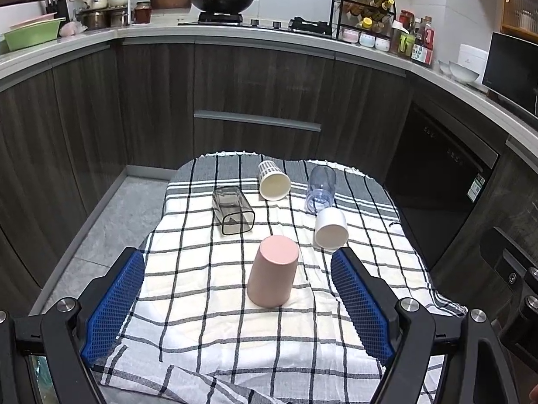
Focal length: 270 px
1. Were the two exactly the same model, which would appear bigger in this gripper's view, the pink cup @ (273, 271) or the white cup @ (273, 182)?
the pink cup
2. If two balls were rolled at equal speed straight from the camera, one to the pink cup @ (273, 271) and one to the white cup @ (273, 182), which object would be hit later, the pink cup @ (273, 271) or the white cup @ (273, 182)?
the white cup
